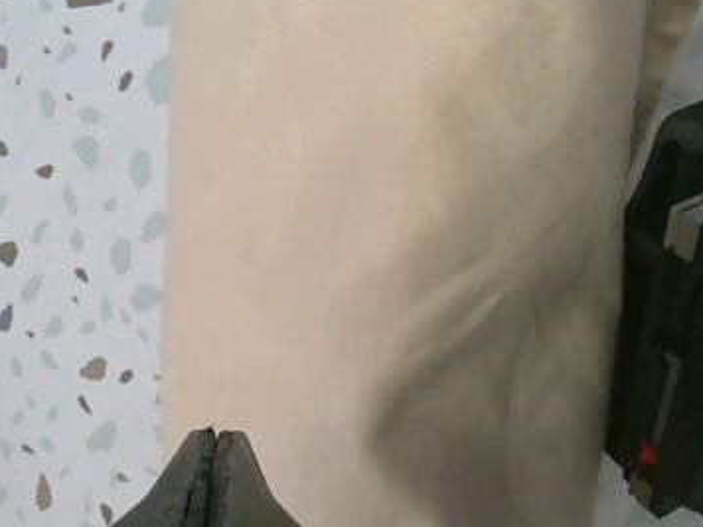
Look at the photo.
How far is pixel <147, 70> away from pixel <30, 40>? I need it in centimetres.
8.3 cm
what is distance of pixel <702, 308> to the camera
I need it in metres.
0.155 m
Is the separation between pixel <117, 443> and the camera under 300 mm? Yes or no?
no
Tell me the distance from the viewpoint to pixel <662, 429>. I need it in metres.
0.182 m
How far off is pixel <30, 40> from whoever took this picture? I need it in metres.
0.397 m
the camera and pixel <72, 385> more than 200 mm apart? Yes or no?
yes
